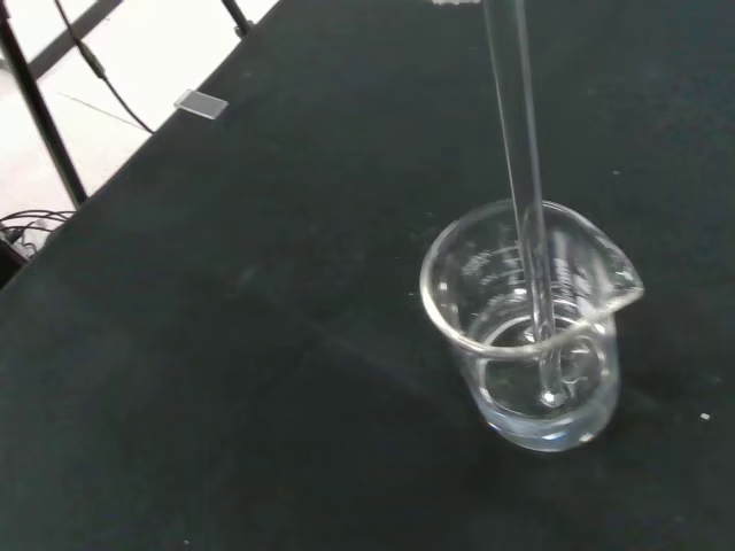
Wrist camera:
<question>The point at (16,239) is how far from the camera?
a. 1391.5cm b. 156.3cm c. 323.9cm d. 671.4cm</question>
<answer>b</answer>
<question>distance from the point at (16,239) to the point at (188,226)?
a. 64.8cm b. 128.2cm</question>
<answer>b</answer>
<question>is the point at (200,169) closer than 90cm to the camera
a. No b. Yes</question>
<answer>b</answer>
